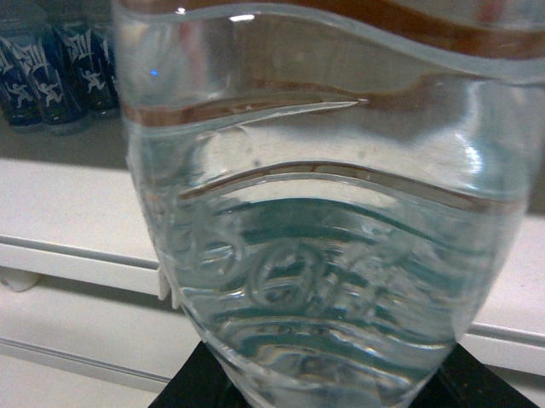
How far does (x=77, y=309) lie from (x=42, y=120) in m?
0.33

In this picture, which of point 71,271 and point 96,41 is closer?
point 71,271

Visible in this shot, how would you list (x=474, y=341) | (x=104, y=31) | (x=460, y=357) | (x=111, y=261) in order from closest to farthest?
1. (x=460, y=357)
2. (x=474, y=341)
3. (x=111, y=261)
4. (x=104, y=31)

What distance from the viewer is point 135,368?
52.3 centimetres

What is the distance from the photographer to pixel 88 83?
50.7 cm

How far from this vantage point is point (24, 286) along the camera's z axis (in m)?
0.63

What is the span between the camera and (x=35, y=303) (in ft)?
2.05

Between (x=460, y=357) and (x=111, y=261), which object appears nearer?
(x=460, y=357)

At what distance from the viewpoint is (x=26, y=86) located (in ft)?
1.61

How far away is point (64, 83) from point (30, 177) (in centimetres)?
14.7

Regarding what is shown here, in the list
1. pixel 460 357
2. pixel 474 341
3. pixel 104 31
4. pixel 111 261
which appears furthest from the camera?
pixel 104 31

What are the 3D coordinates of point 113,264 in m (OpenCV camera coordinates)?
(-0.154, 0.049, 0.318)

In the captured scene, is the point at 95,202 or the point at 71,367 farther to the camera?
the point at 71,367

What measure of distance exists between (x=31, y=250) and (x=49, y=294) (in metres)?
0.37

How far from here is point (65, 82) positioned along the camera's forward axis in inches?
18.92

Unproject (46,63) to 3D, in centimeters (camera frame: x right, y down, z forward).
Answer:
(-31.0, -20.0, 45.3)

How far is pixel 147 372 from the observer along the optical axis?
518 mm

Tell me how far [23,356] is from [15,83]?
43.4 centimetres

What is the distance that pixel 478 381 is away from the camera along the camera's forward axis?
0.208 ft

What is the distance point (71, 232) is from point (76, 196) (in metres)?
0.07

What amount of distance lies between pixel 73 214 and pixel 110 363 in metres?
0.29

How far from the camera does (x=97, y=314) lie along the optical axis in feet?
1.97

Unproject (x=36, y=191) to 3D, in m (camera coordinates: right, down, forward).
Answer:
(-0.288, -0.024, 0.404)
